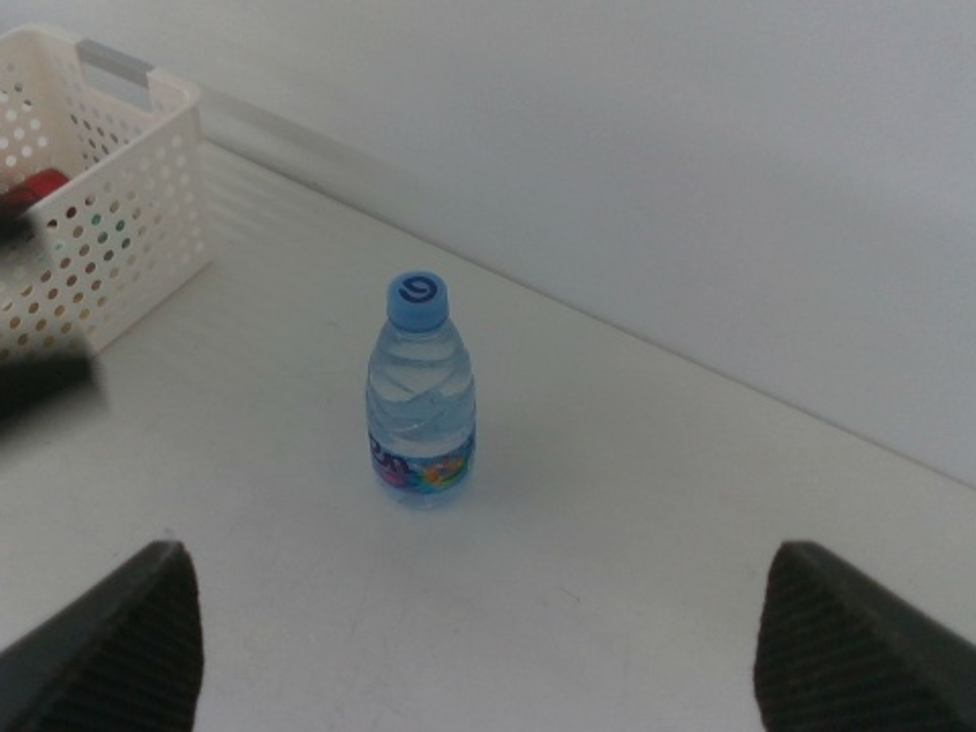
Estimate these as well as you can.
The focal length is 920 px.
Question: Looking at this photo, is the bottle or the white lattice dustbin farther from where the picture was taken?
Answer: white lattice dustbin

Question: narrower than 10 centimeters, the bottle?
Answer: yep

